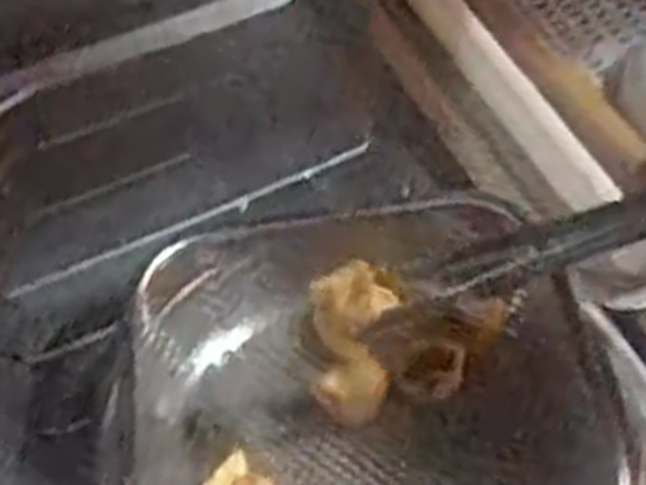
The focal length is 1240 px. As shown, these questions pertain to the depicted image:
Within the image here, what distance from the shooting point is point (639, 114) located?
0.862 m

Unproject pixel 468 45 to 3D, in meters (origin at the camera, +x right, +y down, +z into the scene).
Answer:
(0.099, -0.133, 0.829)

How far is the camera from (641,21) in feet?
3.140

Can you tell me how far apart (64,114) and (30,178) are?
5.2 cm

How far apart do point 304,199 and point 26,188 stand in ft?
0.630

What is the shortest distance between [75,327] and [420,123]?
0.269 metres

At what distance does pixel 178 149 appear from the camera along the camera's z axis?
0.861m

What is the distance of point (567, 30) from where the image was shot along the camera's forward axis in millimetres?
939

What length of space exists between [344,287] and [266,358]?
146 millimetres

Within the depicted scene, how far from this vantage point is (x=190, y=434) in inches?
29.07

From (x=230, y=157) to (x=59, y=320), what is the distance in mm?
160

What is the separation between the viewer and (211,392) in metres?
0.743

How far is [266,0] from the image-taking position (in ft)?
3.012

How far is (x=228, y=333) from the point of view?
760 millimetres

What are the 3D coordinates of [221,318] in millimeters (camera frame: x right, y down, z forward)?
(-60, 45, 761)

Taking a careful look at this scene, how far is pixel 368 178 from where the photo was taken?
2.744 ft

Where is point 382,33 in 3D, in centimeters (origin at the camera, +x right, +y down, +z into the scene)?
(4.3, -15.1, 88.8)
